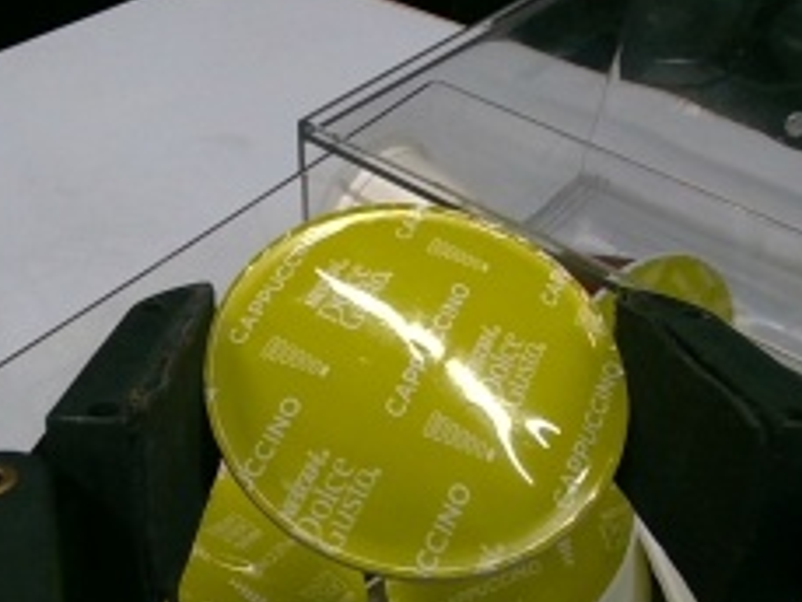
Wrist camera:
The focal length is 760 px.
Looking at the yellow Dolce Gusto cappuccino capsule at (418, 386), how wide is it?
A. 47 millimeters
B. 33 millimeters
A. 47 millimeters
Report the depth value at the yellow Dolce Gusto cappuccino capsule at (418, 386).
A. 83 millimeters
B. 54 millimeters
A. 83 millimeters
